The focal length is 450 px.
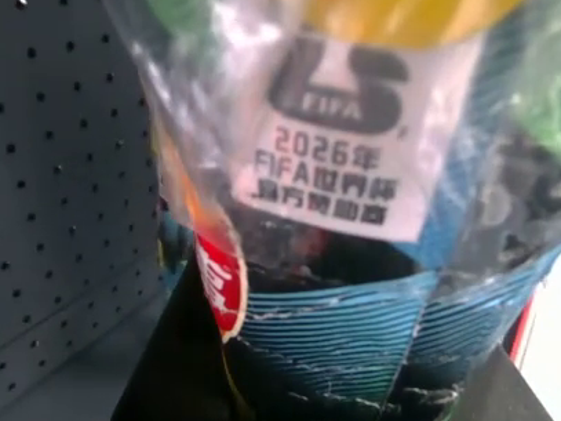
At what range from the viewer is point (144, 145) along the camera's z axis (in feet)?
1.151

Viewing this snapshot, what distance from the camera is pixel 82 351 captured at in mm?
371

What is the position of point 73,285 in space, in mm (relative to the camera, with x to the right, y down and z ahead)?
(-158, 57, 336)

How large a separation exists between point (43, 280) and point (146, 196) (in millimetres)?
104

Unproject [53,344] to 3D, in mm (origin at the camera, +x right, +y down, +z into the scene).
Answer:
(-176, 103, 338)

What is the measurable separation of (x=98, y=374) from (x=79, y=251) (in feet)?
0.348

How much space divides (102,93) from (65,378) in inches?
8.76

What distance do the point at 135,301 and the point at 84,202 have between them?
126 millimetres

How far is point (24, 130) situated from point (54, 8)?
7.1 cm

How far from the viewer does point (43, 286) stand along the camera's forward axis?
313 millimetres

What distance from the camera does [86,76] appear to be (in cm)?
28.7

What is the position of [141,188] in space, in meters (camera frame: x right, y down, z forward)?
(-0.113, -0.018, 0.365)

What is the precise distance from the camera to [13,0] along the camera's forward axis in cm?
23.8

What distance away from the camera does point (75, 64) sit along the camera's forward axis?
27.8 cm

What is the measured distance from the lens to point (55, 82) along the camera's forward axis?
0.271 meters

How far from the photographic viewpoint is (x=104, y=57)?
29.2 cm

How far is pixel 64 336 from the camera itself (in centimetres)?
34.5

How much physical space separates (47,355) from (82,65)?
0.713 ft
